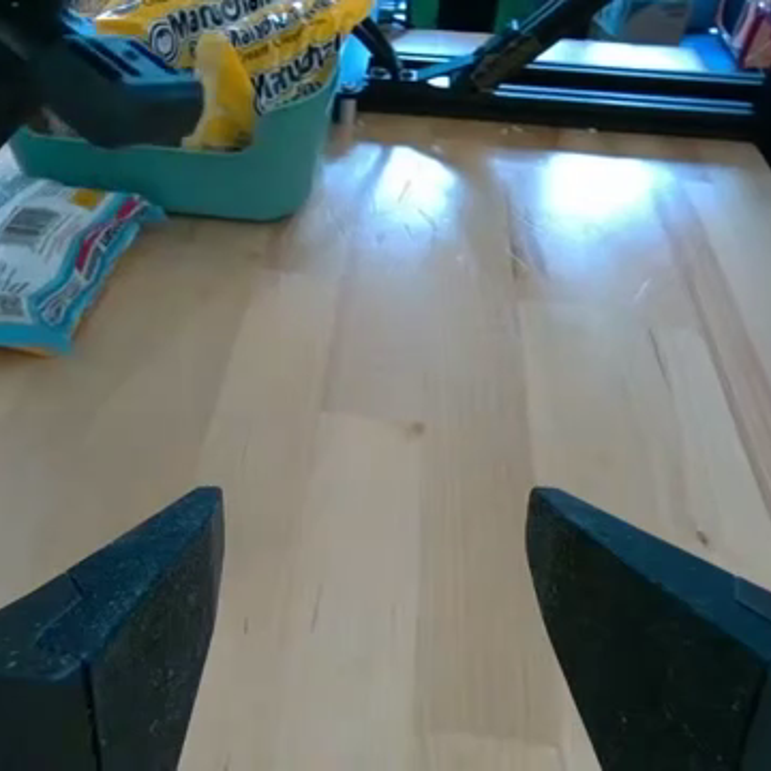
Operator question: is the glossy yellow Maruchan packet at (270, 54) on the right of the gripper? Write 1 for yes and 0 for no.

0

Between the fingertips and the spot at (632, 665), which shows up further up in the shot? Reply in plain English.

In the shot, the fingertips appear further up.

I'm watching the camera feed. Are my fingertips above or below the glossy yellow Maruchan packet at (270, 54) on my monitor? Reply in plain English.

The fingertips appear below the glossy yellow Maruchan packet at (270, 54) in the picture.

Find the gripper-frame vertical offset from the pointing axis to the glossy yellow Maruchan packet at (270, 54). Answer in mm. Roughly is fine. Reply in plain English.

I'd say 98 mm up.

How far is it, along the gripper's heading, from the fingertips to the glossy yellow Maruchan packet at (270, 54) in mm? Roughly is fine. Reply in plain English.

Looks like 301 mm.

